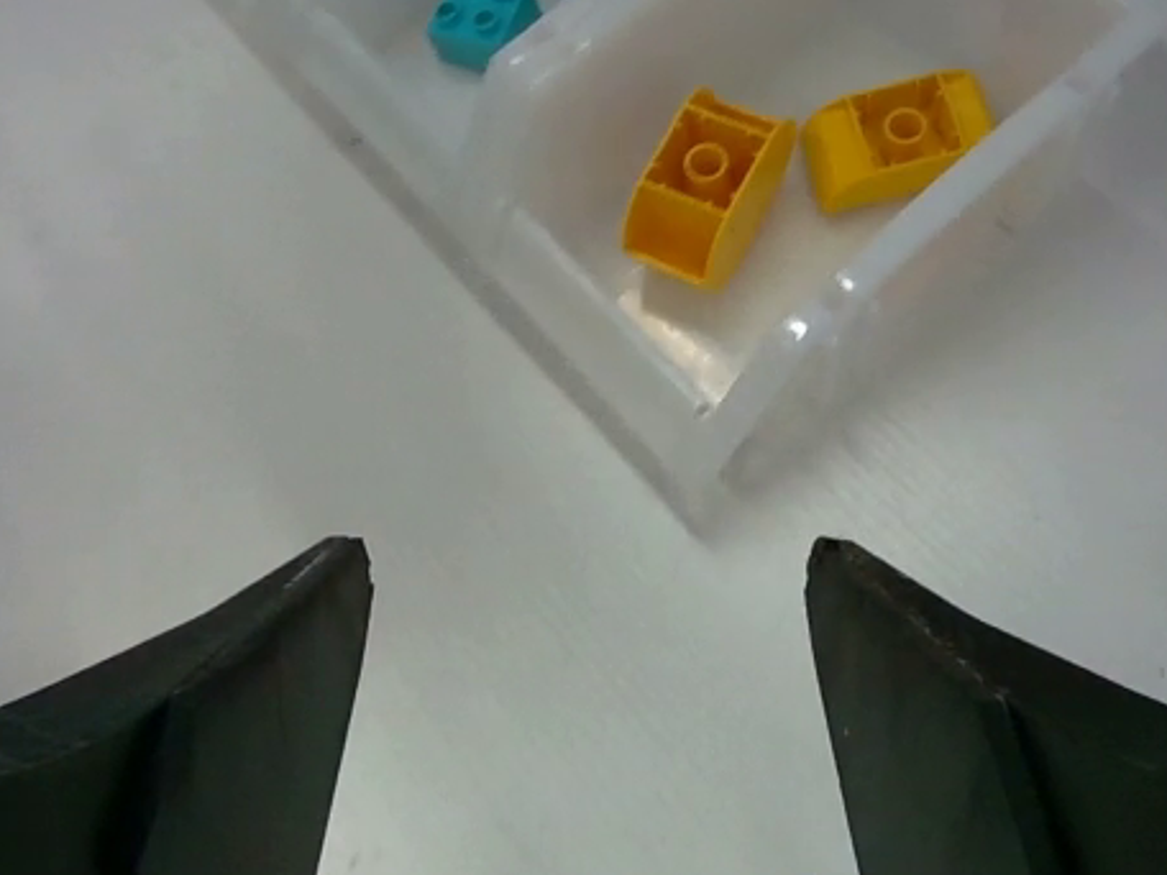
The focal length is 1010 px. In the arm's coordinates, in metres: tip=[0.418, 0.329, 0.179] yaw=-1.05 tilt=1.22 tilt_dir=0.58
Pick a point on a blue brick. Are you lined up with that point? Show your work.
Blue brick: at (484, 6)
Where the gripper would land if lowered straight down: (680, 681)
Error right in the image ~ -0.063 m
Error up in the image ~ 0.245 m
Image right, in the arm's axes = (cos(yaw), sin(yaw)) = (cos(-1.05), sin(-1.05)) = (0.498, -0.867)
Image up, in the arm's axes = (-sin(yaw), cos(yaw)) = (0.867, 0.498)
Move = error right * image right + error up * image up = -0.063 * (0.498, -0.867) + 0.245 * (0.867, 0.498) = (0.181, 0.177) m
Goal = tip + move = (0.418, 0.329) + (0.181, 0.177) = (0.599, 0.506) m
Length of the move = sqrt(0.181**2 + 0.177**2) = 0.253 m
Lined up (within 0.02 m)? 0.253 >= 0.02, so no
